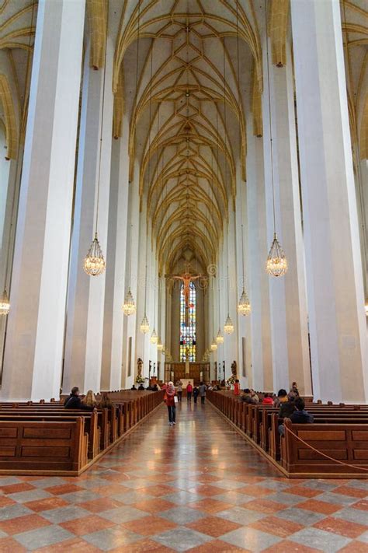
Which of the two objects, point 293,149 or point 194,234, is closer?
point 293,149

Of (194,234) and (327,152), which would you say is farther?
(194,234)

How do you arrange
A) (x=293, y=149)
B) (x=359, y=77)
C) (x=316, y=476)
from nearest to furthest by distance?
(x=316, y=476)
(x=293, y=149)
(x=359, y=77)

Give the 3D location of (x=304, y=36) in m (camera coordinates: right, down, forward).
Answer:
(3.01, -5.98, 10.37)

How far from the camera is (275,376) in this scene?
1319 cm

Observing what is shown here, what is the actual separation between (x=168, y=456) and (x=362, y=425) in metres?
3.23

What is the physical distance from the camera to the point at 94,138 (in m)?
14.9

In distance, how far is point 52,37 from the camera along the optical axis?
10.4 meters

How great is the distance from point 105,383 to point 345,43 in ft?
54.9

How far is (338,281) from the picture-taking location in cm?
895

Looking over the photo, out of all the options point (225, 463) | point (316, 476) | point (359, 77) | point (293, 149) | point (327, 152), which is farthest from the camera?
point (359, 77)

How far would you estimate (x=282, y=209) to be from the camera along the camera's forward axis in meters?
13.5

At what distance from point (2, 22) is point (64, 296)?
11.9 meters

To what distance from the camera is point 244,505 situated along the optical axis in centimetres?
422

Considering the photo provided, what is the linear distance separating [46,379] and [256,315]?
11.1 meters

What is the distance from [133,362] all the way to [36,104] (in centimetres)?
1724

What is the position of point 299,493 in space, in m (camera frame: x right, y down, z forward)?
(1.30, 2.45, 4.70)

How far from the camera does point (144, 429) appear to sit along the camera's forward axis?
11281 mm

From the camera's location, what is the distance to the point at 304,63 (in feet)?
33.8

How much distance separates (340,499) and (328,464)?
1152 millimetres

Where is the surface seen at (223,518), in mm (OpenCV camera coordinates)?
(363, 2235, 3850)

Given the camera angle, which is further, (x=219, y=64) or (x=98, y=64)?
(x=219, y=64)

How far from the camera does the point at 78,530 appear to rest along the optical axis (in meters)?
3.51
